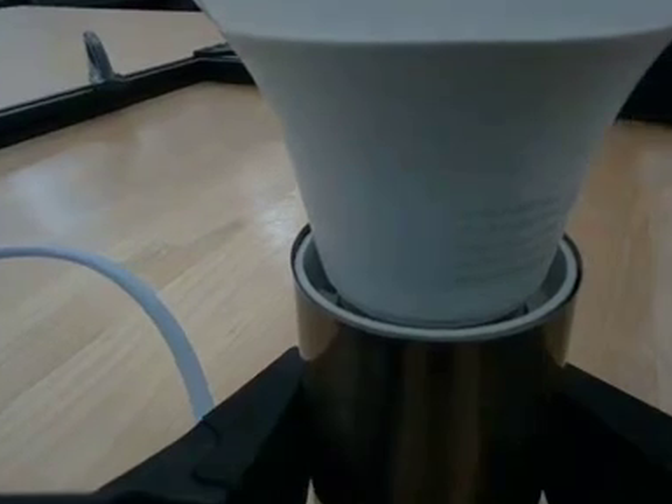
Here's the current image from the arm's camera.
Prompt: The spot at (251, 147) closer than 0.7 m to the lens?
A: Yes
B: No
Response: A

Prompt: Is the spot at (102, 179) located more distant from the camera compared to the spot at (35, 373)?
A: No
B: Yes
Response: B

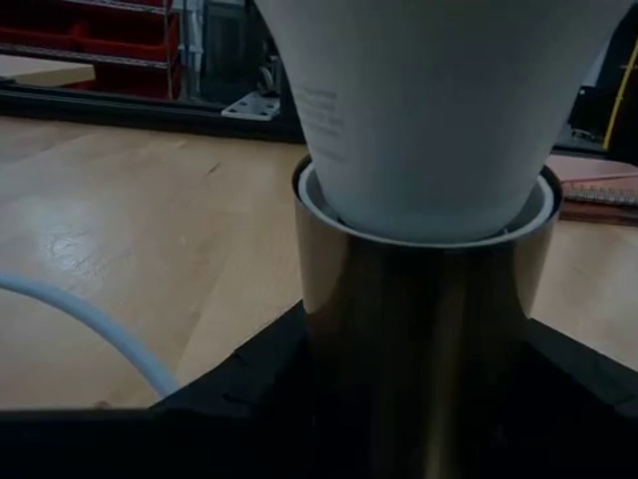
Prompt: The spot at (338, 270) closer than 0.028 m to the lens?
A: No
B: Yes
Response: A

